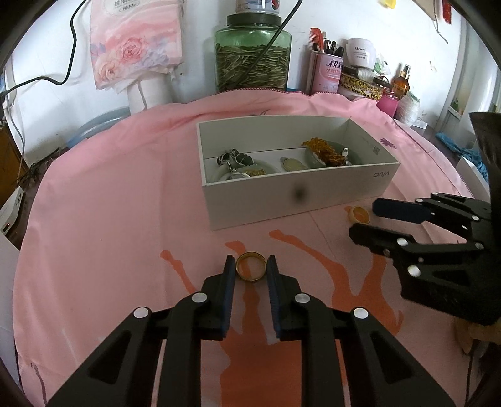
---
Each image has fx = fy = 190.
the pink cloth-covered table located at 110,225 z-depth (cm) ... 14.4
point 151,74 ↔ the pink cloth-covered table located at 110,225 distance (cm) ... 20.0
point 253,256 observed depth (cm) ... 13.6
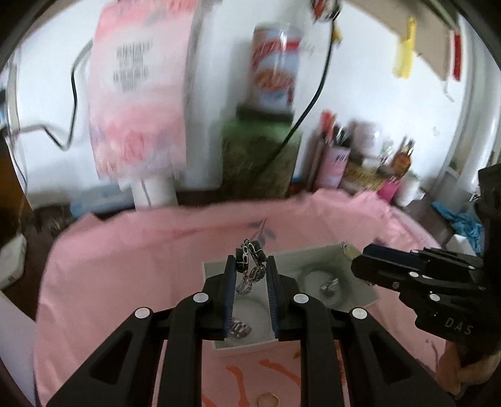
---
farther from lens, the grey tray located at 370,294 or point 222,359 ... grey tray located at 370,294
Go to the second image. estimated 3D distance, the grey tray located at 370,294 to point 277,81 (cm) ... 28.1
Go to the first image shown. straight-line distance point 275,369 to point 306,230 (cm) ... 10.7
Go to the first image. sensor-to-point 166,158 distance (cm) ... 20.1
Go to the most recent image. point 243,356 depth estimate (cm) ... 15.8
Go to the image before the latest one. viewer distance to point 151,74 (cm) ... 18.2
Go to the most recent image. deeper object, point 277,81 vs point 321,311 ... point 277,81
